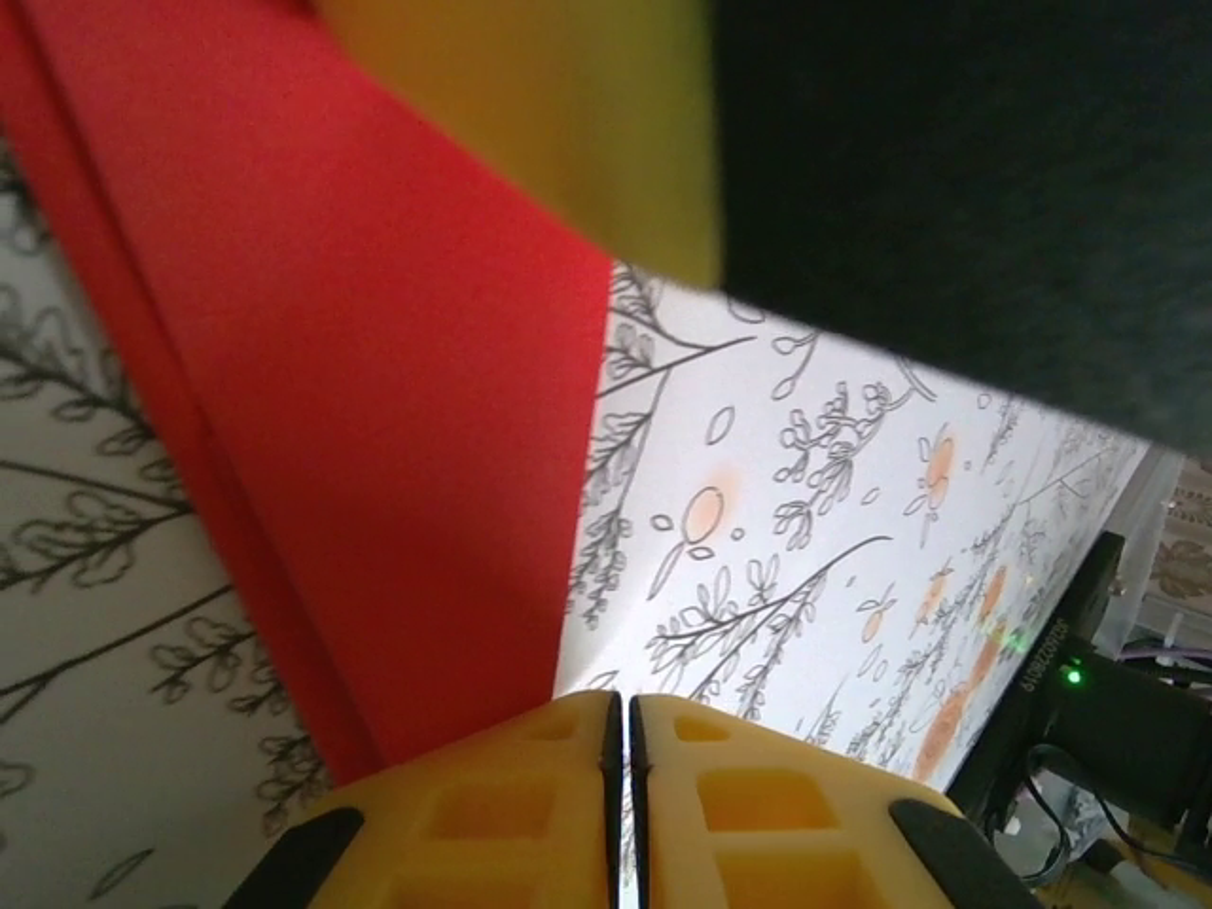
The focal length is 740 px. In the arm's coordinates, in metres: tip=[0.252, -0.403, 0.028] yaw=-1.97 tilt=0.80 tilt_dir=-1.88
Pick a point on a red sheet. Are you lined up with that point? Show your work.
Red sheet: at (355, 330)
Going straight down, the gripper lands at: (573, 690)
Error right in the picture: about -0.024 m
Error up in the picture: about 0.055 m
Picture right, in the arm's axes = (cos(yaw), sin(yaw)) = (cos(-1.97), sin(-1.97)) = (-0.389, -0.921)
Picture up, in the arm's axes = (-sin(yaw), cos(yaw)) = (0.921, -0.389)
Move = error right * picture right + error up * picture up = -0.024 * (-0.389, -0.921) + 0.055 * (0.921, -0.389) = (0.060, 0.001) m
New position = tip + move = (0.252, -0.403) + (0.060, 0.001) = (0.312, -0.402) m
Length of the move = sqrt(0.060^2 + 0.001^2) = 0.060 m
Lined up (within 0.02 m)? 0.060 >= 0.02, so no
